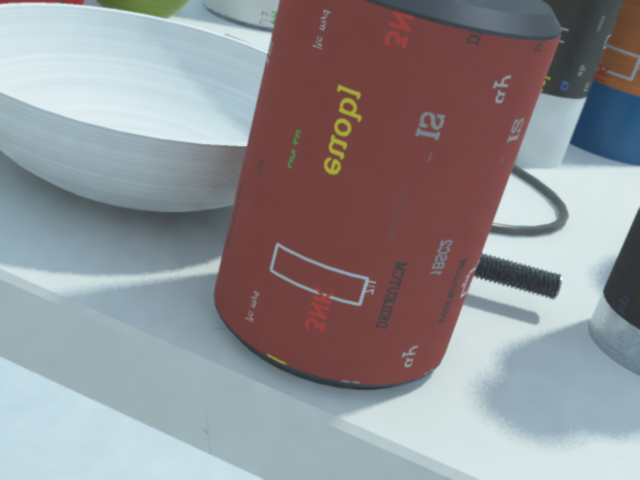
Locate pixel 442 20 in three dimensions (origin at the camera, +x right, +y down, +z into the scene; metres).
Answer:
(0.028, -0.050, 0.208)

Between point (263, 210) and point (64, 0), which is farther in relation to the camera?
point (64, 0)

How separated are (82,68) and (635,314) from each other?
0.241 metres

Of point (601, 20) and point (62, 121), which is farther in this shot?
point (601, 20)

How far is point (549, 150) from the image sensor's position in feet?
1.585

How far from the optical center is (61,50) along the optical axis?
38.0 cm

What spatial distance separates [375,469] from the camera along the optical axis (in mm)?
243

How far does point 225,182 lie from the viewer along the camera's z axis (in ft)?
0.962

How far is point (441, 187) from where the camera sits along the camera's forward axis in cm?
22.8

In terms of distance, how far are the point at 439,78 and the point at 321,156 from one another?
35 millimetres

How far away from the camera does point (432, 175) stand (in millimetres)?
225

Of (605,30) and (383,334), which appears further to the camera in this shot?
(605,30)

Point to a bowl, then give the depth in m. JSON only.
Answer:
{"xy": [129, 93], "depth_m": 0.392}

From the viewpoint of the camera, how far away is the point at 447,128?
0.220 m

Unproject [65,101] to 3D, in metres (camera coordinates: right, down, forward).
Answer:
(-0.104, -0.057, 0.375)

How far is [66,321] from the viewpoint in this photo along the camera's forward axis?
0.865ft

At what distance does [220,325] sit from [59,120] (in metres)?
0.077

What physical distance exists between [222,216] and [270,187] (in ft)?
0.329
